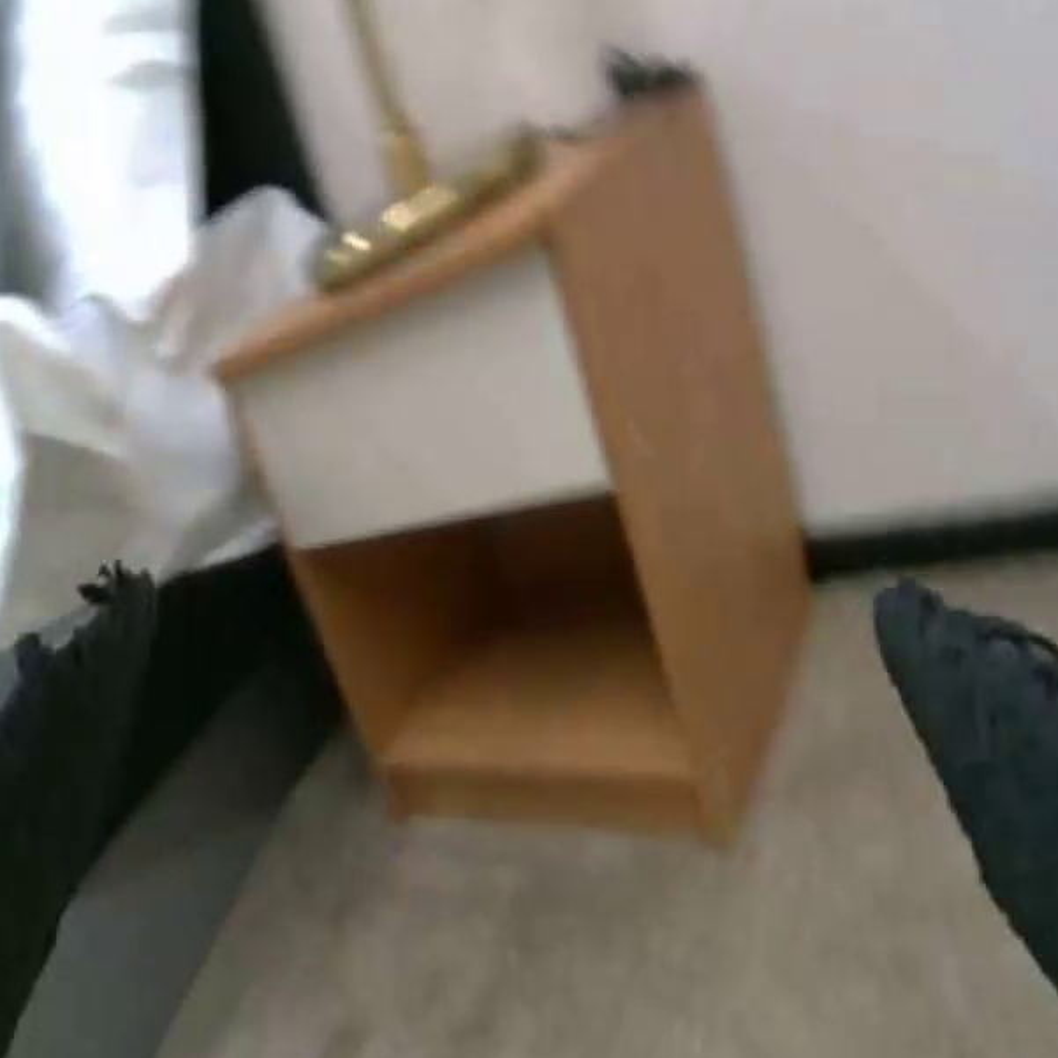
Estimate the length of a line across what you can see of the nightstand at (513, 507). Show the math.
Physical size ≈ 50.8 cm
Edges: (292, 558), (782, 446)
Apparent size = √((782 - 292)² + (558 - 446)²) = 503 px
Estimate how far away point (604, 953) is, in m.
0.722
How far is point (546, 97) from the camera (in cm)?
91.7
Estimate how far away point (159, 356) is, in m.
0.889
